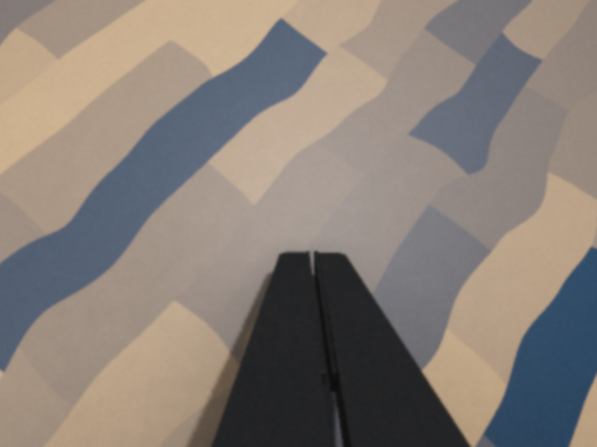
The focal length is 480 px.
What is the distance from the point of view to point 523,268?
0.137m

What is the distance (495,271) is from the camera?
0.135 meters

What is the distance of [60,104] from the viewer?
126 mm

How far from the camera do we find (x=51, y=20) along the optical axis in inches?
5.30

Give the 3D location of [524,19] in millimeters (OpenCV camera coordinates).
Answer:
(79, -73, 171)

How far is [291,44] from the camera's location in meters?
0.148

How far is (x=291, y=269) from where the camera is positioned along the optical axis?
0.361 feet

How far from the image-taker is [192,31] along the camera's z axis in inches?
5.63

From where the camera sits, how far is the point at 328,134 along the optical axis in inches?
5.50

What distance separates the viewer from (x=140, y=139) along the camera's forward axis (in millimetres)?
128
